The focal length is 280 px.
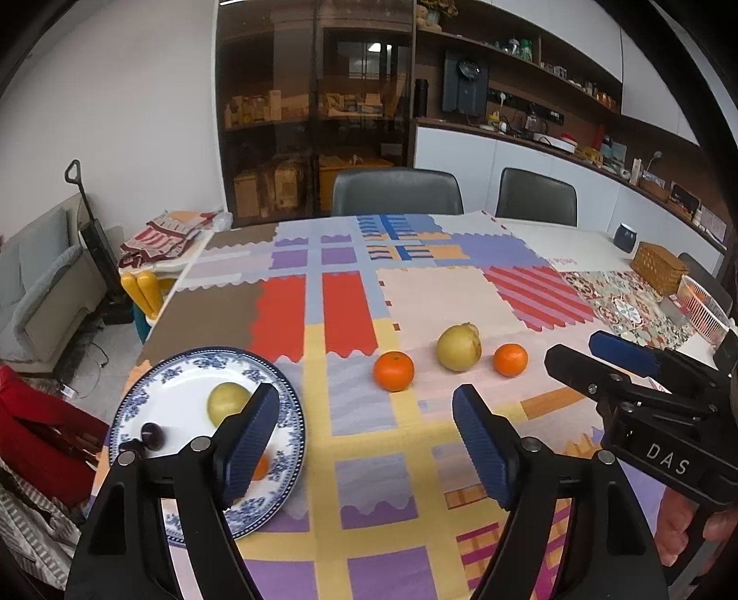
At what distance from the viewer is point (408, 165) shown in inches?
44.38

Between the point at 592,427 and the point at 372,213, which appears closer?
the point at 592,427

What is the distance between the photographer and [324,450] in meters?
0.228

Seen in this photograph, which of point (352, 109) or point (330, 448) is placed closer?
point (330, 448)

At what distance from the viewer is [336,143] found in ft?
3.970

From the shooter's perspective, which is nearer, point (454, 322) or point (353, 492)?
point (353, 492)

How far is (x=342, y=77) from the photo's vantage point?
40.39 inches

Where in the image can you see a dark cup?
[625, 238]

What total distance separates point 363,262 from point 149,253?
108.8cm

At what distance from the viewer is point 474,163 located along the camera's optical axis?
1.080 m

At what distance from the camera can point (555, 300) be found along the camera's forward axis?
41.6cm

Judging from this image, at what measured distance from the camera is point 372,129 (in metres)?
1.177

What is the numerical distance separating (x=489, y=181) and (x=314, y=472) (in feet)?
4.437

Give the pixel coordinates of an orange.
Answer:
(261, 466)

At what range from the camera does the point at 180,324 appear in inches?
13.68

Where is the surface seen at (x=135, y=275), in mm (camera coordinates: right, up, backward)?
(-982, 165, -908)

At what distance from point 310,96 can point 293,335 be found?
1083 mm

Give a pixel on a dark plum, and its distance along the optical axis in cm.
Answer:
(152, 436), 19.3 cm

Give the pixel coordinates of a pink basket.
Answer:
(706, 309)

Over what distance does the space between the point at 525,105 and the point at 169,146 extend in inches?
82.56

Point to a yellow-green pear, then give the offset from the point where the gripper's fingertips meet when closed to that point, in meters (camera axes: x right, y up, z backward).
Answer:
[226,404], offset (-0.117, -0.042, -0.081)

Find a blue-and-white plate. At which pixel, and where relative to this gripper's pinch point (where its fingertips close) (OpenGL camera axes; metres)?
(175,393), offset (-0.208, -0.052, -0.122)

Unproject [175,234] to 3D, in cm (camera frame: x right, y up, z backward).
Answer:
(-93.0, 38.7, -112.0)
